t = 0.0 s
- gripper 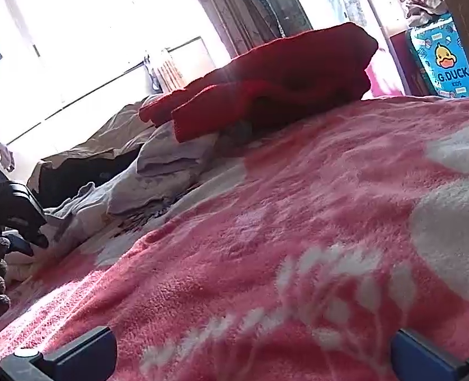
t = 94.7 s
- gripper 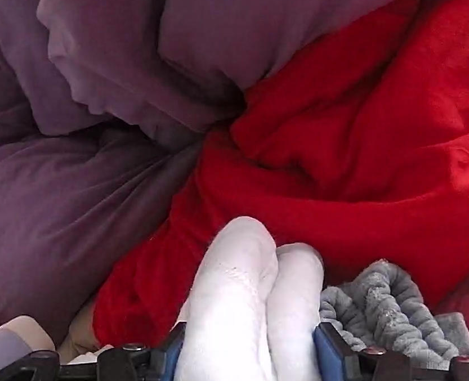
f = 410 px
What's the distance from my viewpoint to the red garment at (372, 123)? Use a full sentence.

The red garment at (372, 123) lies at roughly 23 cm from the camera.

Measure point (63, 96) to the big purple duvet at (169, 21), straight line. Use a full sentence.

Measured point to point, point (63, 96) and the big purple duvet at (169, 21) are 23 cm apart.

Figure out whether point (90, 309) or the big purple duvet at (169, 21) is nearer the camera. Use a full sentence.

Of the big purple duvet at (169, 21) and point (90, 309), the camera is closer to the big purple duvet at (169, 21).

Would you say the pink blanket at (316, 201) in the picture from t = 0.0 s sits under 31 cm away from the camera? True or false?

True

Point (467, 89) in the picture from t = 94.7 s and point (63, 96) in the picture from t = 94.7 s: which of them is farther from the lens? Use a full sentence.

When point (467, 89) in the picture from t = 94.7 s and point (63, 96) in the picture from t = 94.7 s are compared by camera distance, the farther is point (63, 96) in the picture from t = 94.7 s.

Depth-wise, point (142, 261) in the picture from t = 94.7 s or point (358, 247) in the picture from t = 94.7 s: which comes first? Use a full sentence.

Comparing point (142, 261) in the picture from t = 94.7 s with point (358, 247) in the picture from t = 94.7 s, the nearer to the camera is point (358, 247) in the picture from t = 94.7 s.

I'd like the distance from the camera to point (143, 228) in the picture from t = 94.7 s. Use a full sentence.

The z-distance from the camera to point (143, 228) in the picture from t = 94.7 s is 38 cm.

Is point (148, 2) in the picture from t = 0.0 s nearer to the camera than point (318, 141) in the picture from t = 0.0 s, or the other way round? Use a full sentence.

Of point (318, 141) in the picture from t = 0.0 s and point (148, 2) in the picture from t = 0.0 s, the shallower in depth is point (318, 141) in the picture from t = 0.0 s.

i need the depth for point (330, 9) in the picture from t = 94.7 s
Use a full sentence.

Point (330, 9) in the picture from t = 94.7 s sits 22 cm from the camera.

